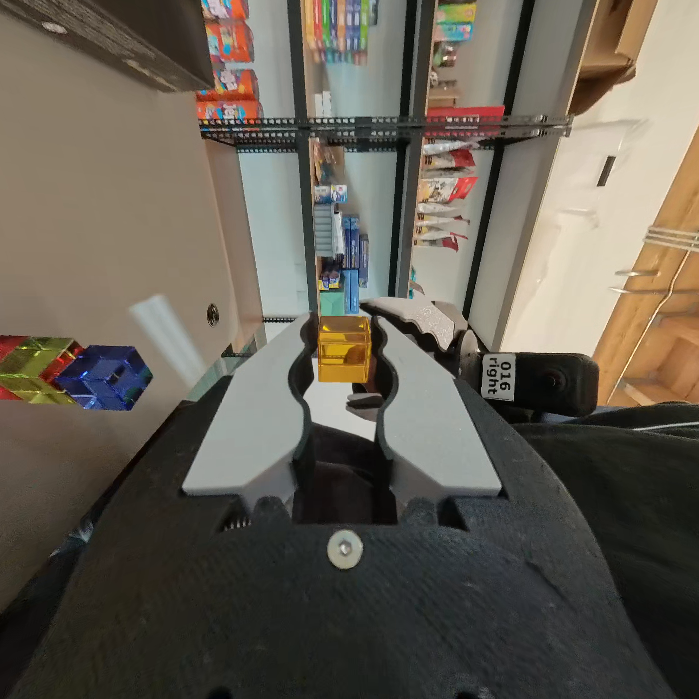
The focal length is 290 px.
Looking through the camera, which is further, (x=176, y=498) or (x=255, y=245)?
(x=255, y=245)

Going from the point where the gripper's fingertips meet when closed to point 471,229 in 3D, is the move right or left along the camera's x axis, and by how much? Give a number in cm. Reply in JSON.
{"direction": "right", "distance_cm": 87.6}

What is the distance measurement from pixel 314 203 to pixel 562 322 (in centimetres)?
223.5

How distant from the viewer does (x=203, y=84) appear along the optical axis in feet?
0.94

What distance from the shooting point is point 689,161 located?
6.010ft

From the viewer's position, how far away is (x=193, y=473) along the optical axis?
0.217 feet

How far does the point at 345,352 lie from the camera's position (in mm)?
136

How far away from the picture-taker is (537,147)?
1.46 meters

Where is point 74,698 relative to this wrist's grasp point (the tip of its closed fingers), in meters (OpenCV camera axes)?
(-0.034, 0.058, -0.116)

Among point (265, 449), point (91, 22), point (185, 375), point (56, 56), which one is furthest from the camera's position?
point (185, 375)

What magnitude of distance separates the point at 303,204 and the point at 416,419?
1.61m

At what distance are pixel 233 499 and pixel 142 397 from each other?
29.4 cm

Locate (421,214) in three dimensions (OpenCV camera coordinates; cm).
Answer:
(41.5, -77.9, 169.3)

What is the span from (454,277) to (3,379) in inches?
96.16

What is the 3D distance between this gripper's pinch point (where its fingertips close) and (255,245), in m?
2.28

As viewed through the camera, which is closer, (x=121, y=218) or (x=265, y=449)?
(x=265, y=449)

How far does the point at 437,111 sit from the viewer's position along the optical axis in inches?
53.11

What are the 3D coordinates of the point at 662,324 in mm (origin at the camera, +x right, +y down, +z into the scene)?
(2484, -195, 2326)

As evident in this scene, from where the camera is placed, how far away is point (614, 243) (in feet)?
6.94

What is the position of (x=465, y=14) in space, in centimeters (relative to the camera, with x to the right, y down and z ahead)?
(46.1, -133.2, 116.7)

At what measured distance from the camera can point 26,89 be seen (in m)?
0.19

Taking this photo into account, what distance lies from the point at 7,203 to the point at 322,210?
57.16 inches

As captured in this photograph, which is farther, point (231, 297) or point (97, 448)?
point (231, 297)

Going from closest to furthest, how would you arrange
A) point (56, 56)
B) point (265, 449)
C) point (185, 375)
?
1. point (265, 449)
2. point (56, 56)
3. point (185, 375)

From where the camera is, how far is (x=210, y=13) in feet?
4.29

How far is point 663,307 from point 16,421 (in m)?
3.42

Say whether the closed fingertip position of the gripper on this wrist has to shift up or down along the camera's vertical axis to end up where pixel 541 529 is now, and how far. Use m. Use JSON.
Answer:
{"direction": "down", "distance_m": 0.049}
